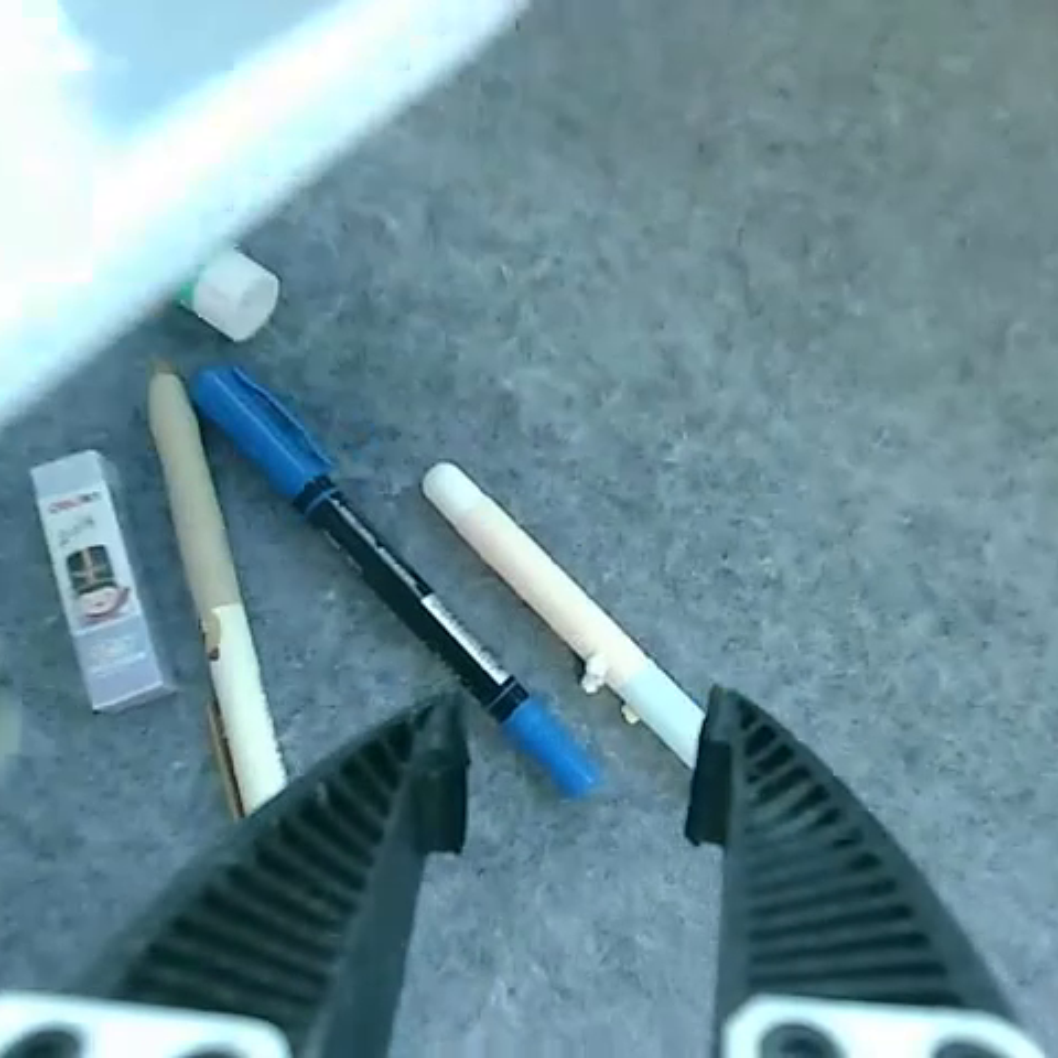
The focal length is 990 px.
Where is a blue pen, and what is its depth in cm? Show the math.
Location: (230, 397)
Edges: (206, 371), (596, 781)
Apparent span = √((596 − 206)² + (781 − 371)²) = 566 px
Physical span ≈ 14.2 cm
Depth = focal length × physical span ÷ apparent span = 990 × 14.2 ÷ 566 = 24.8 cm
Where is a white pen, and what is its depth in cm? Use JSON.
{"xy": [616, 662], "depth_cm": 24.2}
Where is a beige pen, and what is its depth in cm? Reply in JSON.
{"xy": [247, 737], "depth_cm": 23.1}
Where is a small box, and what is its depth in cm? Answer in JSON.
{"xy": [115, 649], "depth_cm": 22.5}
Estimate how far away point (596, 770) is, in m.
0.24
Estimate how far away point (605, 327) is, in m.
0.28
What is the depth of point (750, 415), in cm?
27.5
